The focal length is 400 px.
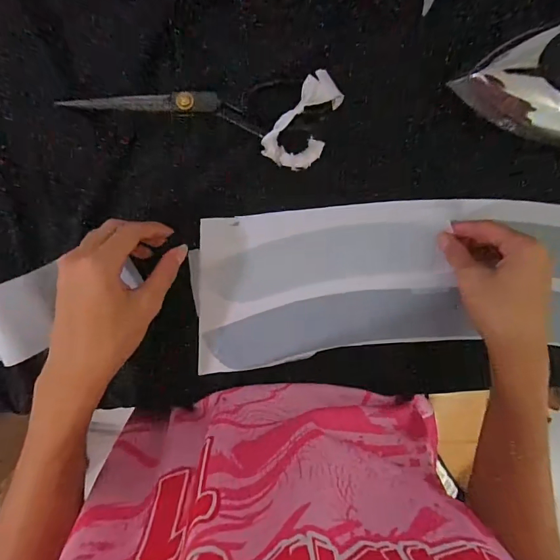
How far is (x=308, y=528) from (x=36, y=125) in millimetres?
396

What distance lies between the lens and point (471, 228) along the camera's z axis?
35.8cm

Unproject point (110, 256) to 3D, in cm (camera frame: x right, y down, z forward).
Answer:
(-12.1, -1.7, 28.3)

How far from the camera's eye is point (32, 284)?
34.9cm

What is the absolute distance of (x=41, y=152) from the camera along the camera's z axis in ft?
1.21

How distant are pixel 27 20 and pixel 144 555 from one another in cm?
43.6

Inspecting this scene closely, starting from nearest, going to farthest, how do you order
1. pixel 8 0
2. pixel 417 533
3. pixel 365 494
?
pixel 417 533
pixel 365 494
pixel 8 0

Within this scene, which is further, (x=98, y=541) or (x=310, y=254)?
(x=310, y=254)

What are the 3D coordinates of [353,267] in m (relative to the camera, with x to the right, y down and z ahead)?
(0.072, -0.012, 0.389)

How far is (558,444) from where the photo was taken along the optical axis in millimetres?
738

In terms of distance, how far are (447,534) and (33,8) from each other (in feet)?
1.70

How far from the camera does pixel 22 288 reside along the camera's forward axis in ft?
1.12

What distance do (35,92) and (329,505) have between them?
16.42 inches

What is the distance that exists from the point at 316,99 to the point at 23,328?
333 mm

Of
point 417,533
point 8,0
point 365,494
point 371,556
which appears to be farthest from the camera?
point 8,0

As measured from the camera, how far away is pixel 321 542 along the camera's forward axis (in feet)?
0.68

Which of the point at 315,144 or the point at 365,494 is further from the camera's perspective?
the point at 315,144

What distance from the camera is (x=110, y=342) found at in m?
0.28

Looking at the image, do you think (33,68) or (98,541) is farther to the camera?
(33,68)

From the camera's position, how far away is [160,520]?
253 millimetres

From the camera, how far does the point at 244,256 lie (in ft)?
1.25

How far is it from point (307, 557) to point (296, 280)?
24.0cm

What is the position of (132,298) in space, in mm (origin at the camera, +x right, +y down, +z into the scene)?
(-108, 13, 291)
